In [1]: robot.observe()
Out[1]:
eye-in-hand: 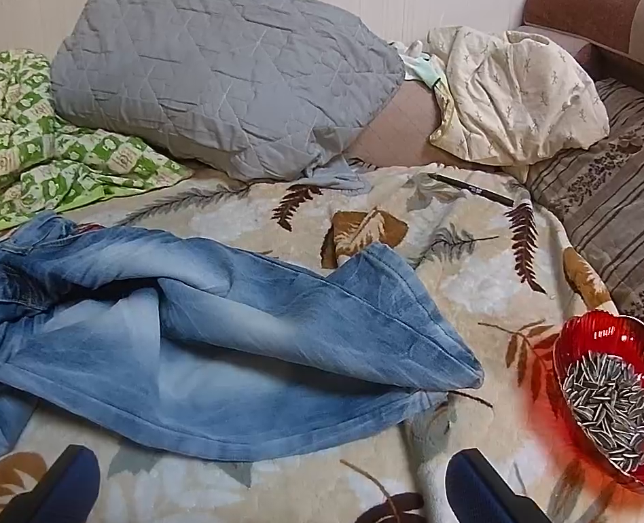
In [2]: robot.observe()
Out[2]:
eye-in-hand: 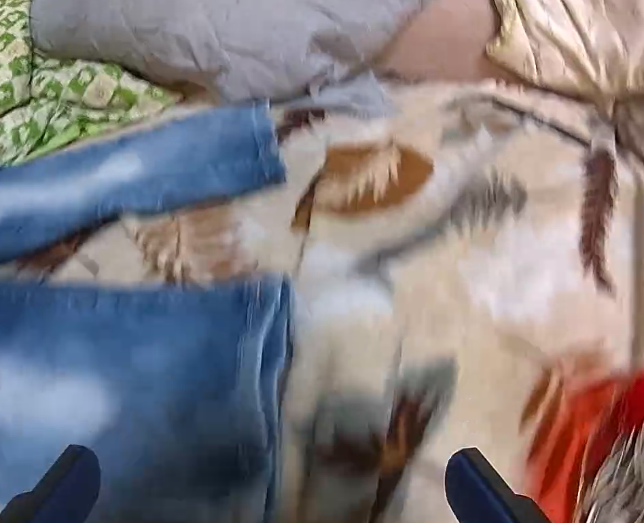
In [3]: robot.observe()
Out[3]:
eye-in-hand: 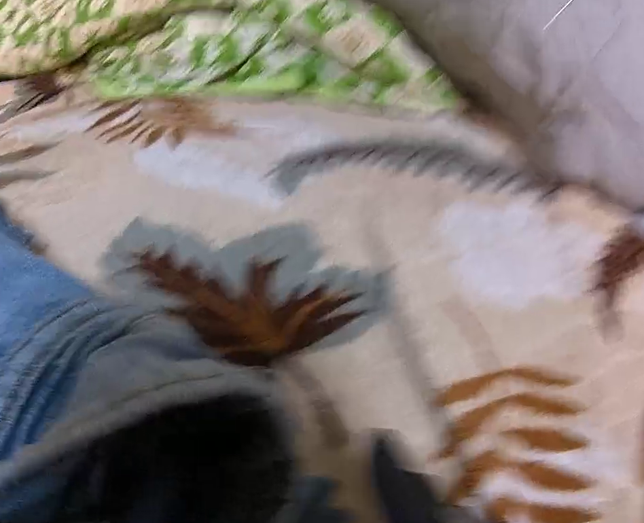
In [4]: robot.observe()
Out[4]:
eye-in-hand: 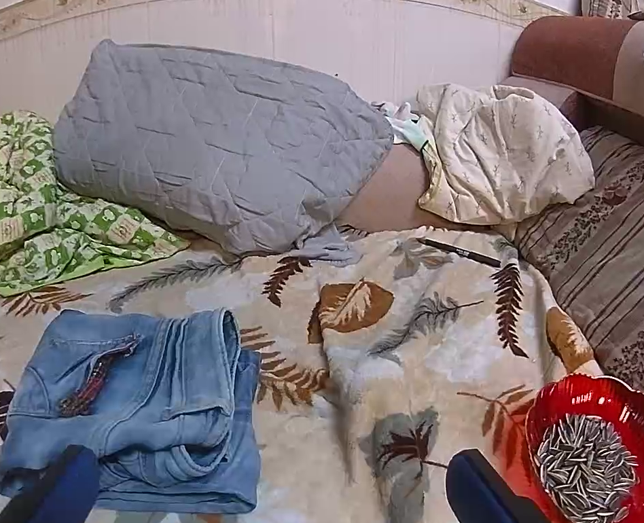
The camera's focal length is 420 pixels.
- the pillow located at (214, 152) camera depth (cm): 62
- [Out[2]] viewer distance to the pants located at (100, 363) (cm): 23
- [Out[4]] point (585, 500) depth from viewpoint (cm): 27
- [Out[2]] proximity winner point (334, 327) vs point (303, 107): point (334, 327)
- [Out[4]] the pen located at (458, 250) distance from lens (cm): 70
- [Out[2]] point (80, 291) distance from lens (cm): 27
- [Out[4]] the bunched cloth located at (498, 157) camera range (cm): 74
